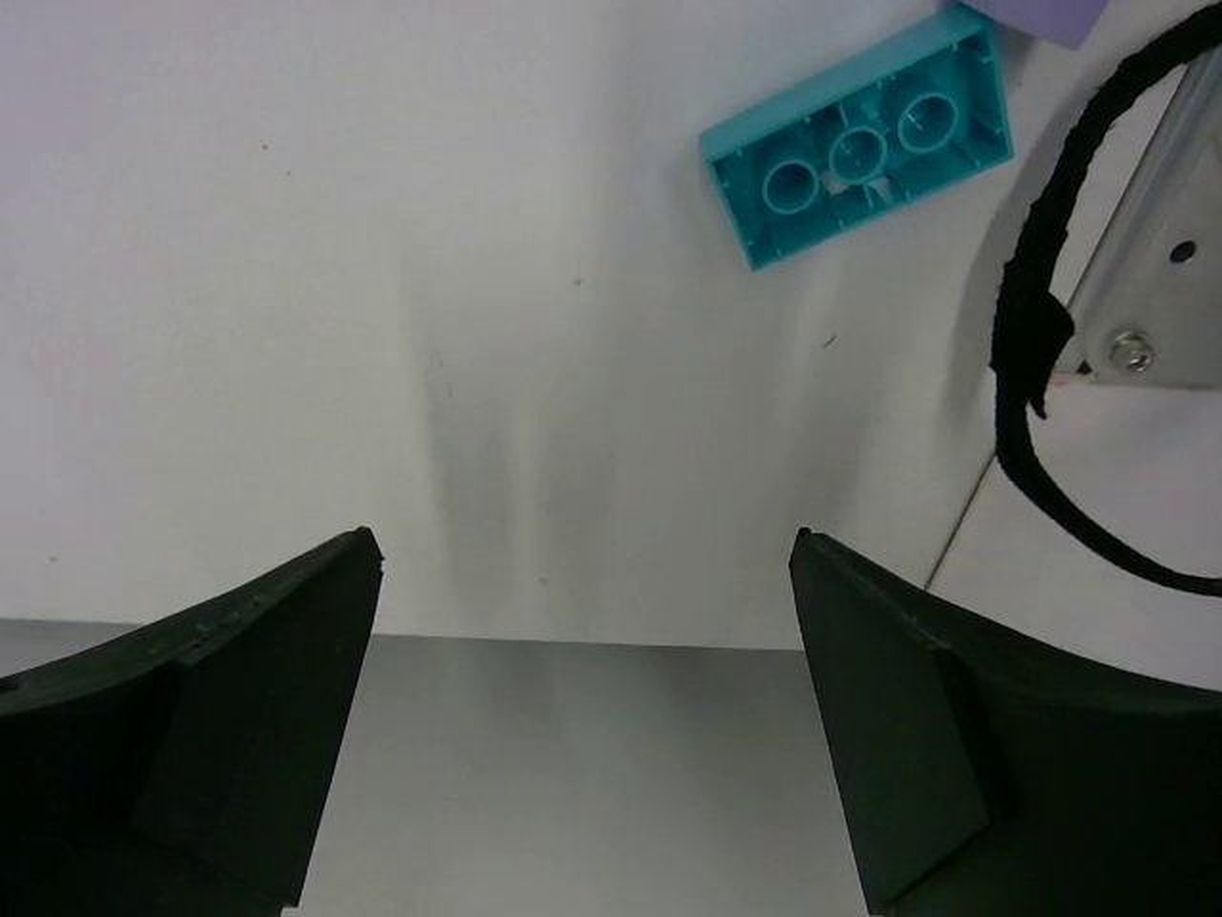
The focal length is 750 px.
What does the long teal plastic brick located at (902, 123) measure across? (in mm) 34 mm
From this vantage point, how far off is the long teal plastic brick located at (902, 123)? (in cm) 16.4 cm
